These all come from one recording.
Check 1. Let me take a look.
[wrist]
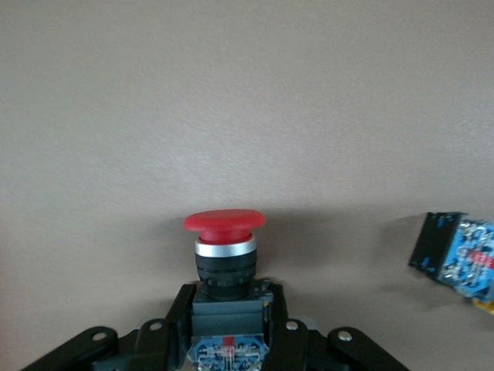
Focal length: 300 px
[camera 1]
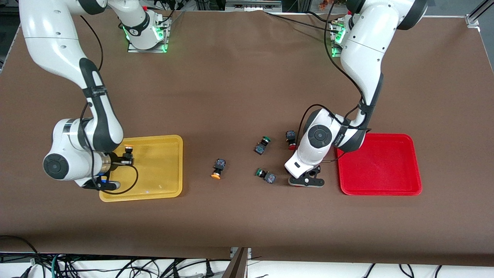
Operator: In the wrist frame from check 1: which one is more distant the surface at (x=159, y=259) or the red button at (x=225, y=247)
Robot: I'd go with the surface at (x=159, y=259).
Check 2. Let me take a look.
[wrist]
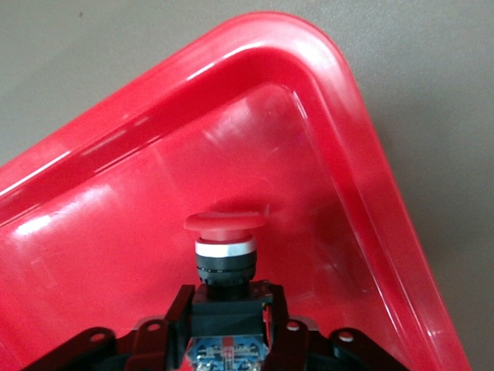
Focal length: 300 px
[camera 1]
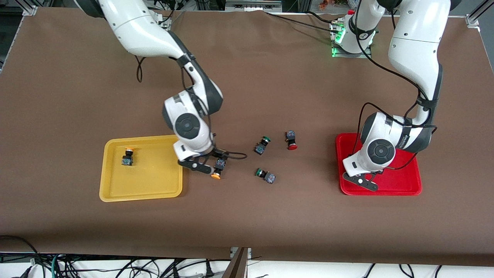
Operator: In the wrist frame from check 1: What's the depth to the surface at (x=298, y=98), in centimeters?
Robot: Approximately 16.3 centimeters.
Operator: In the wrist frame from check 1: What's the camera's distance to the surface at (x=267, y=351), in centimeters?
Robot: Roughly 13.2 centimeters.
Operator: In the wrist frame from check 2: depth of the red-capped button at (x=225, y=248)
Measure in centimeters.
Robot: I'd estimate 13.2 centimeters.
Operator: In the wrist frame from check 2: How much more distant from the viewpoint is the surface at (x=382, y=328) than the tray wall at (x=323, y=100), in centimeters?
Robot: Estimated 4.6 centimeters.
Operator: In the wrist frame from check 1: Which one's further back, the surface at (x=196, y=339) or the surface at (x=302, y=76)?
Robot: The surface at (x=302, y=76) sits farther back.
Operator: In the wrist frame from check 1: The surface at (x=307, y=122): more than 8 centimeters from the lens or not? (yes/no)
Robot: Yes.
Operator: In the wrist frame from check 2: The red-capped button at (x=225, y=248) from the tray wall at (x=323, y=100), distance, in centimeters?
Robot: Looks like 7.5 centimeters.
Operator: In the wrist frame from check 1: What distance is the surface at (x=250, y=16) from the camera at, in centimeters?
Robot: Looks like 16.5 centimeters.
